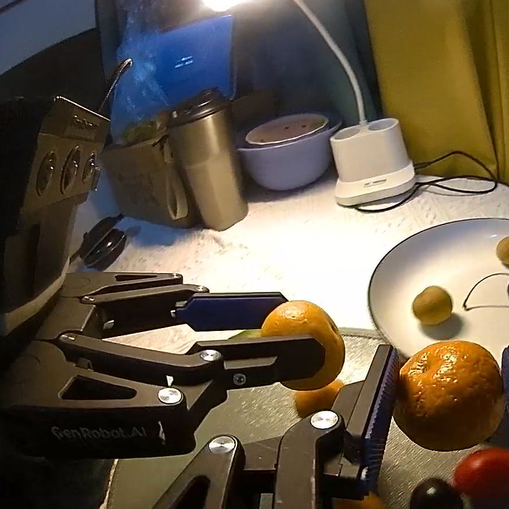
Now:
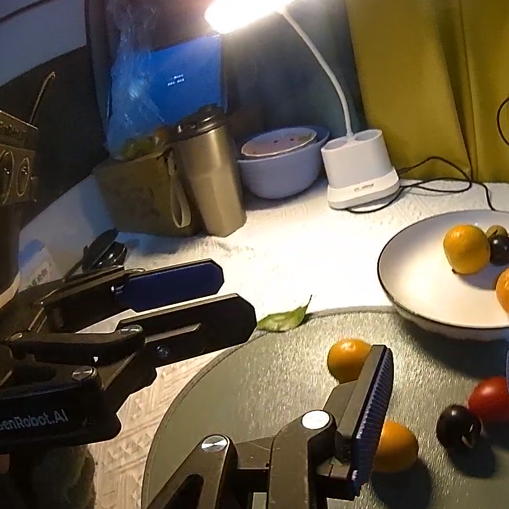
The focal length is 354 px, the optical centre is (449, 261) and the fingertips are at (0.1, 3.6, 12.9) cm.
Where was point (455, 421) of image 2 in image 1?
[433, 499]
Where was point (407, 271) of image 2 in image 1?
[407, 289]
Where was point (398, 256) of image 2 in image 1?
[400, 268]
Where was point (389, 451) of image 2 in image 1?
out of view
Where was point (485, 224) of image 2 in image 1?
[504, 236]
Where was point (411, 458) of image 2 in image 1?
out of view
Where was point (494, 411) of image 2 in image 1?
[485, 484]
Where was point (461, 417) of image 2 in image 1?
[440, 494]
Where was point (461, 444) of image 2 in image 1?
out of view
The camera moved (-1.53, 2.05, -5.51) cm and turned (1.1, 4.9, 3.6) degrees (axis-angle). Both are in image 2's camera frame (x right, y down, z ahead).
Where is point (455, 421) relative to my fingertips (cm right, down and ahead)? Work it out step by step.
Same point in image 1: (433, 499)
Lens distortion: too large to triangulate
Depth by eye ~ 18.6 cm
Right of the camera ~ 0.3 cm
Down from the camera ~ 9.1 cm
Offset = (right, down, depth) - fingertips = (0.3, 9.1, 18.6) - (0.1, 3.6, 12.9) = (0.2, 5.5, 5.7) cm
If I closed now, would that point be between the fingertips? no
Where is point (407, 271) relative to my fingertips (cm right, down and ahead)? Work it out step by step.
Same point in image 1: (407, 289)
Lens distortion: small
Corrected for the turn = (407, 289) rotated by (-1.1, -4.9, -3.6) degrees = (378, 300)
Disparity in x = 378 - 407 = -29 px
Pixels from centre = 378 - 449 = -71 px
Depth = (focal length * move right - pixels from centre * move ahead) / disparity = (354 * (-1.53) - (-71) * (-5.51)) / (-29) = (-541.62 - 391.21) / (-29) = -932.83 / (-29) = 32.2 cm
Right of the camera = (x - centre x) * depth / focal length = (407 - 449) * 32.2 / 354 = -3.8 cm
Down from the camera = (y - centre y) * depth / focal length = (271 - 261) * 32.2 / 354 = 0.9 cm
Offset = (right, down, depth) - fingertips = (-3.8, 0.9, 32.2) - (0.1, 3.6, 12.9) = (-3.9, -2.7, 19.3) cm
If I closed now, would that point be between the fingertips? no
